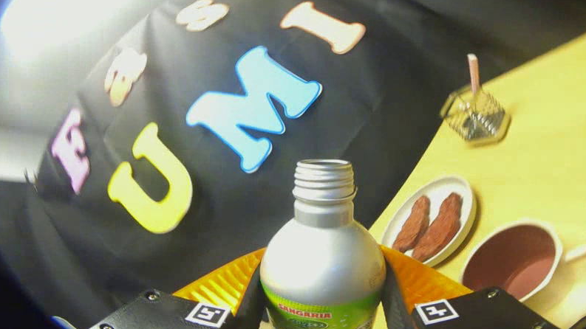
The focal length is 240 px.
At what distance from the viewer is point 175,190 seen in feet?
1.990

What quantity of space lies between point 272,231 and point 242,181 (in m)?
0.161

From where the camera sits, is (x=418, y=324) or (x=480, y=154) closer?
(x=418, y=324)

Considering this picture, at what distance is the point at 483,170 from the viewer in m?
0.324

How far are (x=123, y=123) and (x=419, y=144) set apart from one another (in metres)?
0.915

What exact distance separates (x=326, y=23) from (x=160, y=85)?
0.577 m

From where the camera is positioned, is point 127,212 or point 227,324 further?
point 127,212

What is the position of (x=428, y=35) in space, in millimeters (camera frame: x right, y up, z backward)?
(449, 506, -617)

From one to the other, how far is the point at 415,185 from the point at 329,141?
0.248 meters

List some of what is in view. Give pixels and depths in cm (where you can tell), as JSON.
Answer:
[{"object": "white cup", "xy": [512, 262]}, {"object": "small wire basket", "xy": [474, 114]}, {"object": "bottle", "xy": [323, 276], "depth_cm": 9.1}, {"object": "pale wooden worktop", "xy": [583, 129]}, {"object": "pink stick", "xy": [473, 74]}, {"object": "oval white plate", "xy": [460, 191], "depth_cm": 33.4}]

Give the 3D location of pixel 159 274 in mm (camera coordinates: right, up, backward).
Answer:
(-408, -376, -570)

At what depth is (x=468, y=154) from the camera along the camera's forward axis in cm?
39.5

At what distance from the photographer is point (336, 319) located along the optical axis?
89 millimetres

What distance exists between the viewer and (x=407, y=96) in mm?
614

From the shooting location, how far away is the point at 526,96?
11.11 inches

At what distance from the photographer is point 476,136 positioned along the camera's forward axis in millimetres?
370

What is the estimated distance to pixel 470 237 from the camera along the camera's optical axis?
0.260 m

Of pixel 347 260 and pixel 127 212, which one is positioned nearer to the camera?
pixel 347 260
